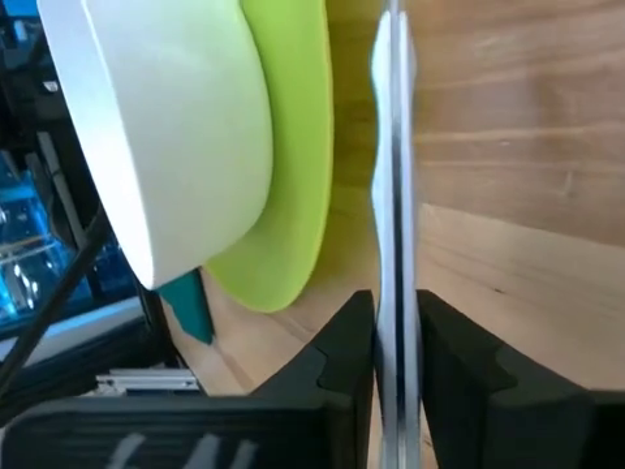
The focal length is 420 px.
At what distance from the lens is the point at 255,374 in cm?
31.6

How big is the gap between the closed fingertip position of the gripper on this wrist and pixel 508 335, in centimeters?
3.5

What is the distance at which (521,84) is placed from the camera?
9.2cm

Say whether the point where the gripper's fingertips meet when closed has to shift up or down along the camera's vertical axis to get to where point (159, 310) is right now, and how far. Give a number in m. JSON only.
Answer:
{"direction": "down", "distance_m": 0.095}

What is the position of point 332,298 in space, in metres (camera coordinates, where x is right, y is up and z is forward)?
(0.010, -0.030, 0.194)

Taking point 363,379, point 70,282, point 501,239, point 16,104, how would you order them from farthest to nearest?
point 70,282, point 16,104, point 501,239, point 363,379

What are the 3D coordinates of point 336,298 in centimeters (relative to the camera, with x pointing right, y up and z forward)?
(1.2, -2.9, 19.0)

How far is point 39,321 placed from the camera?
23.14 inches

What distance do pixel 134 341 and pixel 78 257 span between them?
15.5cm

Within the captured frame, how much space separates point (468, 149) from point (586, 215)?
0.114ft

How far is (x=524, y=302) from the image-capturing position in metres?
0.107

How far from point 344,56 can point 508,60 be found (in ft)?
0.214

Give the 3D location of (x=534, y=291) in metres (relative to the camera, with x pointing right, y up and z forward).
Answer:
(0.058, -0.015, 0.103)

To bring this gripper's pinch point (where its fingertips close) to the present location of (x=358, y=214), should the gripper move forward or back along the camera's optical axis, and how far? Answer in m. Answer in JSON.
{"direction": "forward", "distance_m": 0.054}

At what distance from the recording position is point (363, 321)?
8.3 cm

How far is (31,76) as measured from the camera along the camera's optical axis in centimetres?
53.4

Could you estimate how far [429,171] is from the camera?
12.4 centimetres

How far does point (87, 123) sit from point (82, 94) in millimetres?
16

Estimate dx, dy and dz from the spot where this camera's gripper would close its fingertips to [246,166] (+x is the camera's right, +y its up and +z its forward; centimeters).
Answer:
(-4.9, 4.7, 7.1)

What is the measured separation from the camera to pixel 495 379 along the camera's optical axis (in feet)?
0.194

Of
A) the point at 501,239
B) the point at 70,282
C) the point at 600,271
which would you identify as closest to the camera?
the point at 600,271

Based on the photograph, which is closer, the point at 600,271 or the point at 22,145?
the point at 600,271

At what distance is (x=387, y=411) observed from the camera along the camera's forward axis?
0.082m

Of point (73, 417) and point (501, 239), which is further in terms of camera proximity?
point (501, 239)

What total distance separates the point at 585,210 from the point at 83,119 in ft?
0.881

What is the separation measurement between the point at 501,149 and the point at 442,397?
6.2 cm

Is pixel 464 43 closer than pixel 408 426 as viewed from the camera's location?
No
